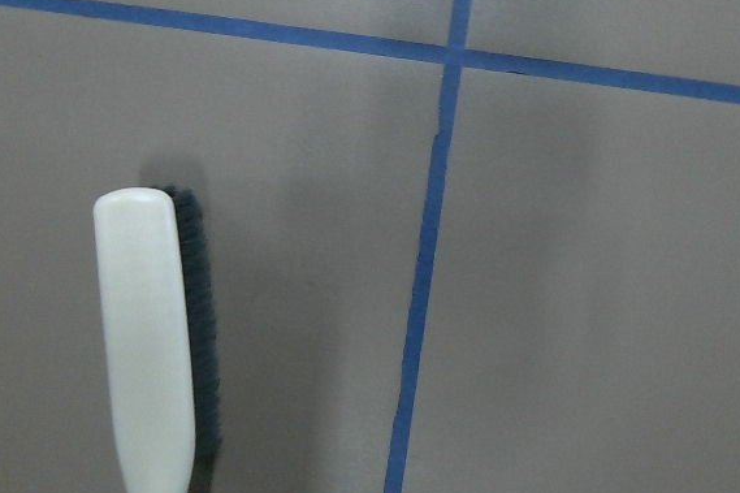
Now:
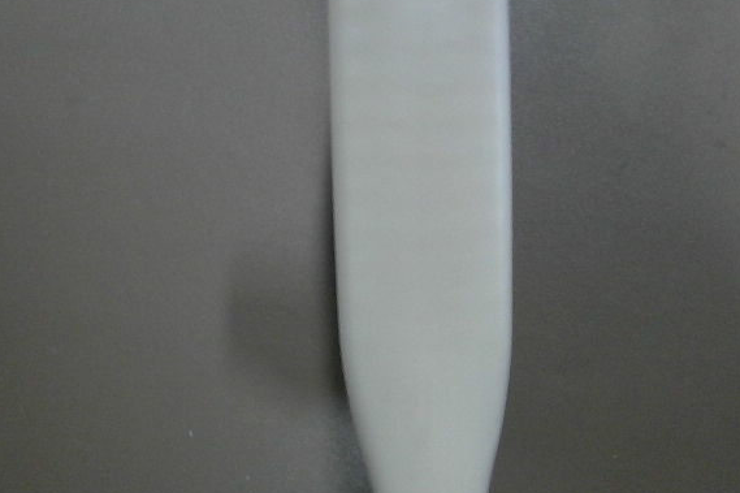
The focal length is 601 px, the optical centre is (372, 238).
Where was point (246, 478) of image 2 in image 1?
[27, 488]
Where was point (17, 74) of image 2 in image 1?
out of view
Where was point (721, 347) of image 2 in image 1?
[312, 404]
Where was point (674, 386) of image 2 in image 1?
[284, 428]
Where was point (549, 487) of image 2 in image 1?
[210, 491]
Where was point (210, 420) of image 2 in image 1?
[4, 453]
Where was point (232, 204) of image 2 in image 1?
[17, 318]
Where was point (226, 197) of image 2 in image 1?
[14, 313]
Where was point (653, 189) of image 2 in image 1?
[271, 309]
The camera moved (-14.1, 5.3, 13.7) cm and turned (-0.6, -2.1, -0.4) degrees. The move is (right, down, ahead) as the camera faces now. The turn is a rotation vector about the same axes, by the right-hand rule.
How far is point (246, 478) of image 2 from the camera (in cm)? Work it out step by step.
In image 1: (27, 488)
Lens distortion: small
Without the rotation = (27, 488) rotated by (0.6, 2.1, 0.4) degrees = (55, 473)
Shift in x = 55 - 246 = -191 px
Pixels from centre = 55 - 372 = -317 px
Depth = (focal length · move right - pixels from centre · move ahead) / shift = (601 · (-14.1) - (-317) · 13.7) / (-191) = (-8474.1 - (-4342.9)) / (-191) = -4131.2 / (-191) = 21.6 cm
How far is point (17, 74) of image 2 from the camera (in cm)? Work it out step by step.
In image 1: out of view, so can't triangulate
Depth ≈ 22.0 cm
